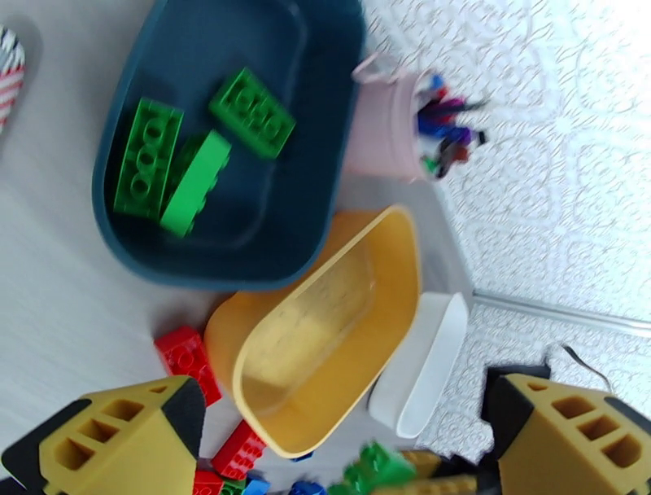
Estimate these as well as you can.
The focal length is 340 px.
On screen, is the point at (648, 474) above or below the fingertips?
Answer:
below
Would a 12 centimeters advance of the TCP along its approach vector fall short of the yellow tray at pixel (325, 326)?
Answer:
yes
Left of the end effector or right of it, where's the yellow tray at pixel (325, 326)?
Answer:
left
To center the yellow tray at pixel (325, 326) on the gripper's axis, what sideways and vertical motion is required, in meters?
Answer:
0.013 meters left and 0.166 meters down
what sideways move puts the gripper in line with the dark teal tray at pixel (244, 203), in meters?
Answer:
0.072 meters left
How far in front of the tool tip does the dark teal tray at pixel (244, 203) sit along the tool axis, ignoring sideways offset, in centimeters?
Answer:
18.3 centimeters
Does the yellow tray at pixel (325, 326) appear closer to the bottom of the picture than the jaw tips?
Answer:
no
